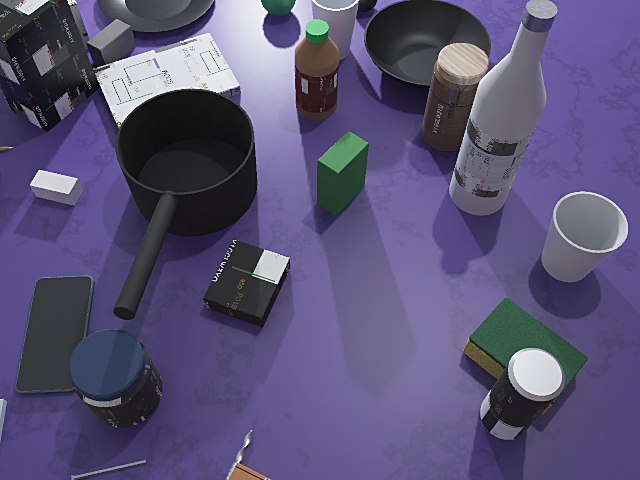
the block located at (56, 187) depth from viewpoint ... 87.7 cm
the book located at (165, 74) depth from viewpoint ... 100.3 cm
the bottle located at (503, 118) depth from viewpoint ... 73.8 cm
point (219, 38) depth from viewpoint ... 106.7 cm
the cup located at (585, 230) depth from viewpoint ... 83.9 cm
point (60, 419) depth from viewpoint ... 74.2 cm
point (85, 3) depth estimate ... 110.8 cm
